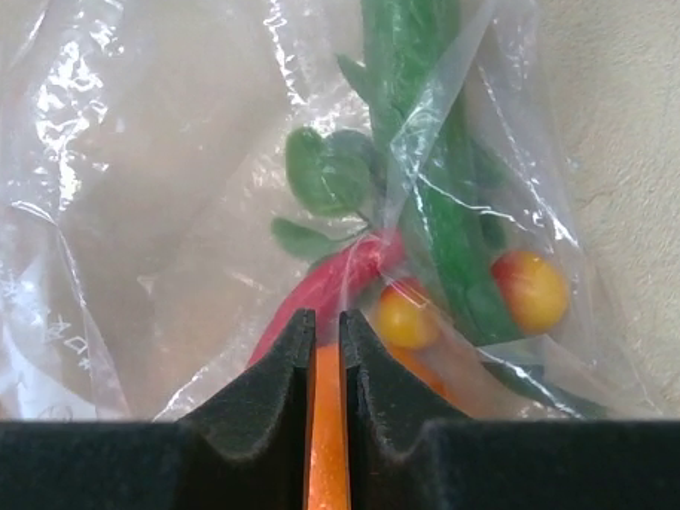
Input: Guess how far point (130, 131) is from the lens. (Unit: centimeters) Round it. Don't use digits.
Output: twenty-four centimetres
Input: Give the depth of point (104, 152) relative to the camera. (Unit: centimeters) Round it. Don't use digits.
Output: twenty-four centimetres
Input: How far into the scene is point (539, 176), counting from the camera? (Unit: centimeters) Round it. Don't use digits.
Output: nineteen centimetres
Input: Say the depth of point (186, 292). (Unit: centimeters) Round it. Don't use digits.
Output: twenty-five centimetres
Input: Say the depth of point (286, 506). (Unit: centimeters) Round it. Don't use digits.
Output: seven centimetres
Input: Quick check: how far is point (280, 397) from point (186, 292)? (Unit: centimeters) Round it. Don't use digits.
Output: seventeen centimetres
